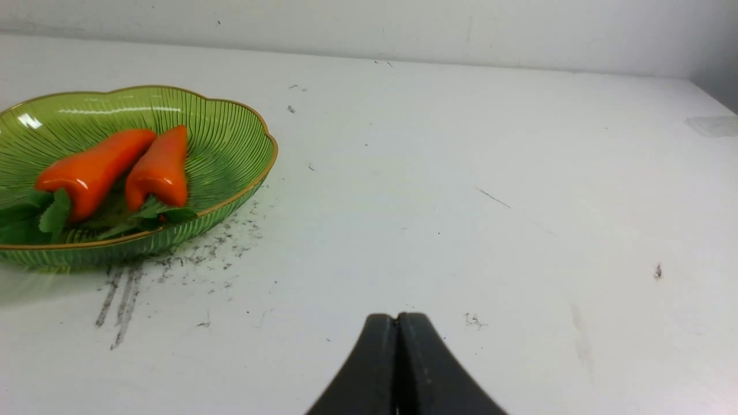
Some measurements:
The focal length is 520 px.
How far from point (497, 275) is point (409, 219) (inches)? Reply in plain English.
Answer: About 3.4 inches.
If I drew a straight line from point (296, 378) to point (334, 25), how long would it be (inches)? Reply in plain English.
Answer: They're about 21.3 inches apart.
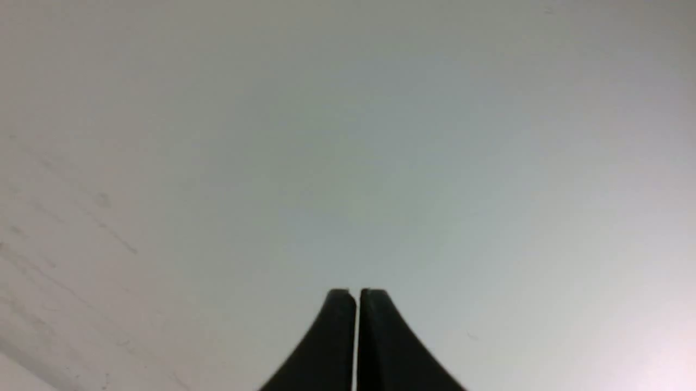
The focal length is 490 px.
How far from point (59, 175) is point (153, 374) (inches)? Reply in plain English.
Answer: About 12.3 inches.
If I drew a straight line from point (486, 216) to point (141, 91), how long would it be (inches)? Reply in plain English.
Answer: They're about 20.6 inches apart.
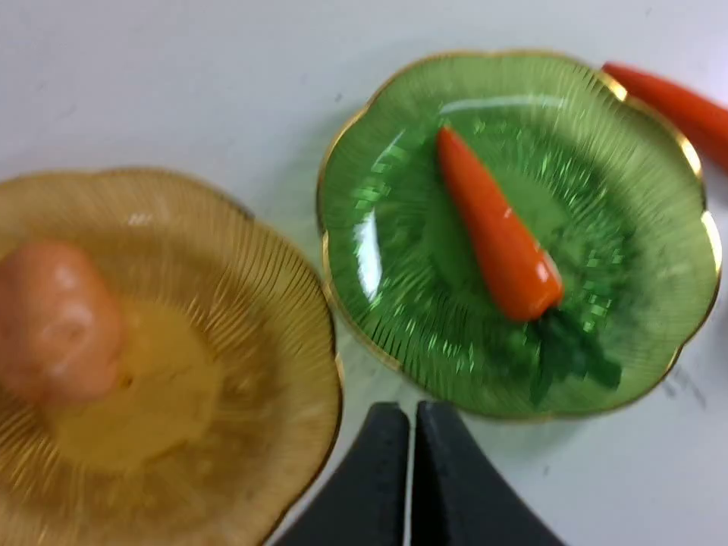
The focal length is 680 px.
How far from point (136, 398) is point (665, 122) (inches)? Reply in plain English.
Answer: About 14.4 inches.
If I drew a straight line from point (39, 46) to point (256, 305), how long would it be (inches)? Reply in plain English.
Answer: They're about 8.6 inches apart.
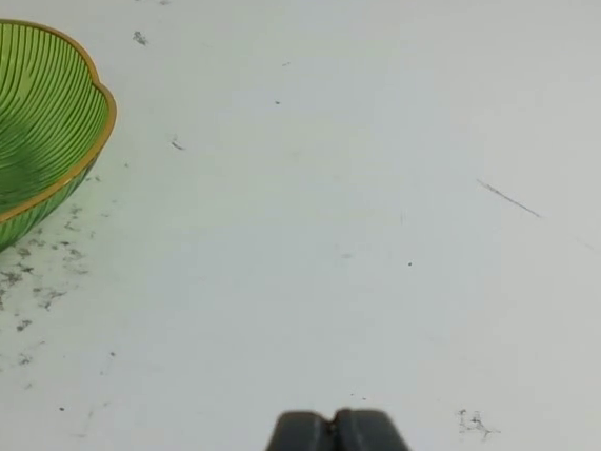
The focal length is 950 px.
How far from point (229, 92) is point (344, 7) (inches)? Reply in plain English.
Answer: About 5.8 inches.
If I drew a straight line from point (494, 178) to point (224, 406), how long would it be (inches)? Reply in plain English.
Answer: They're about 7.9 inches apart.
